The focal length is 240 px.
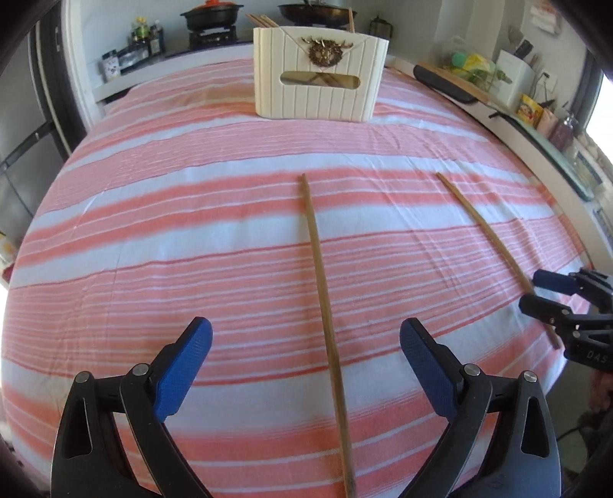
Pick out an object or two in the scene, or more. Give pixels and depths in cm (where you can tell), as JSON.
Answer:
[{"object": "cream utensil box", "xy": [320, 72], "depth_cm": 21.7}, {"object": "black pot", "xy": [210, 15]}]

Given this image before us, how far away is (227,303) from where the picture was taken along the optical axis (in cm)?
13.1

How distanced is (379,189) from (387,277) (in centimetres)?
8.8

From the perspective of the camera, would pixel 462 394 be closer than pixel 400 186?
Yes

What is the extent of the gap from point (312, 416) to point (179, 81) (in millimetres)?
652

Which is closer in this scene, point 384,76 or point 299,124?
point 299,124

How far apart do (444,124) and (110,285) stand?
511mm

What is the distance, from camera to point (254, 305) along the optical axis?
0.433 ft

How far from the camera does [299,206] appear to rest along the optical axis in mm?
178

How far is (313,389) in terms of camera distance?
108 millimetres

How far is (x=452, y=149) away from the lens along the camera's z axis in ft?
0.89

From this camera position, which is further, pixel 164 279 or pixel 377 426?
pixel 164 279

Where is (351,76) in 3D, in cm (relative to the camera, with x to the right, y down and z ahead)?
(5.6, -21.2, 22.0)

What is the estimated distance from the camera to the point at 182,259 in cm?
14.5

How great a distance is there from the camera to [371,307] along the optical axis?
0.447 feet

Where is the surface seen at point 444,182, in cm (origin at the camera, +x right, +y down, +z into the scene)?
(15.4, -7.9, 21.9)

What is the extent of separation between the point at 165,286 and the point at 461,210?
0.26 metres

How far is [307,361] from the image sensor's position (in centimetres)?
11.6
